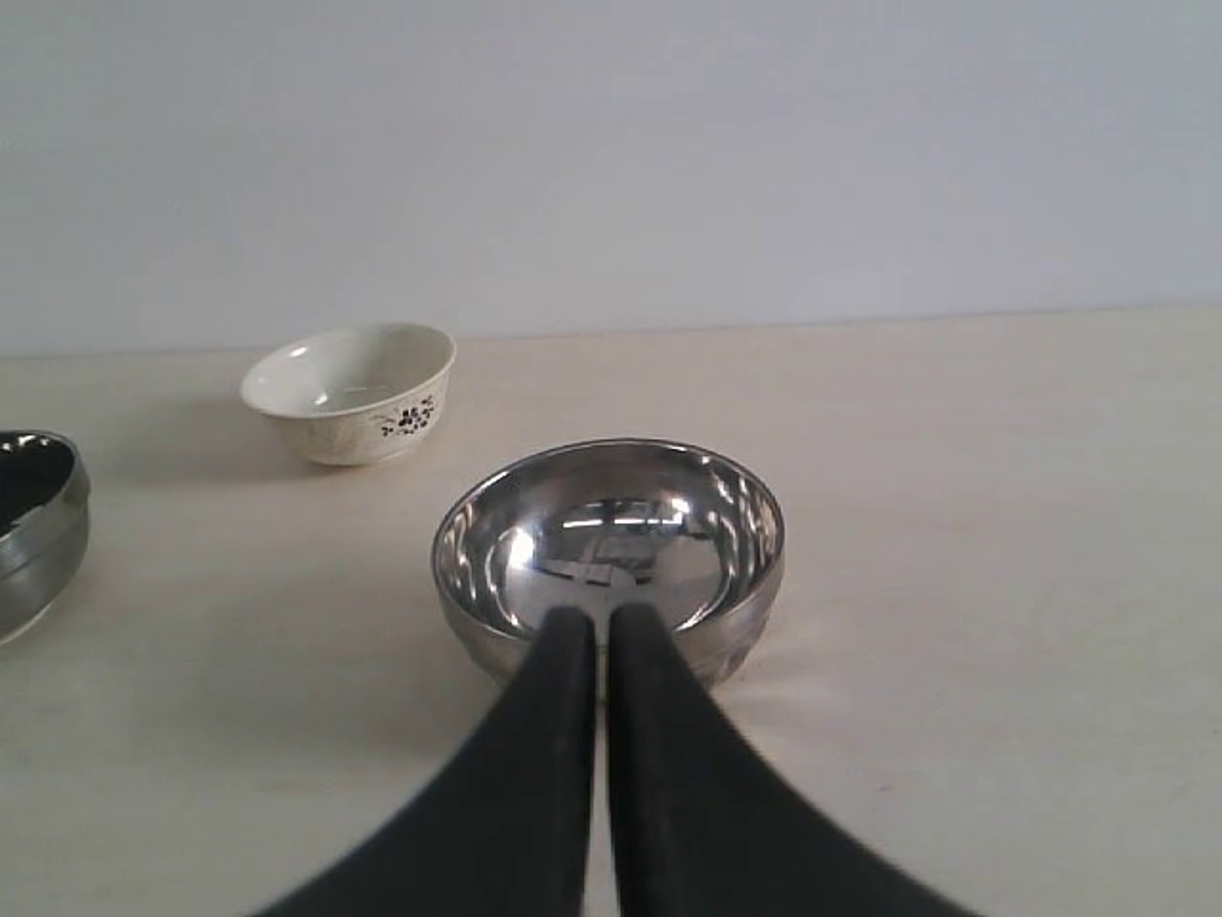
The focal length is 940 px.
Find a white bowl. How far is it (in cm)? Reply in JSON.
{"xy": [348, 392], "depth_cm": 61.2}
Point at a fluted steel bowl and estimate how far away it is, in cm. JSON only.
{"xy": [608, 545], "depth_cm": 40.4}
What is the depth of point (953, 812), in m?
0.322
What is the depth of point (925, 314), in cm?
68.7
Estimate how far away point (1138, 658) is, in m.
0.377
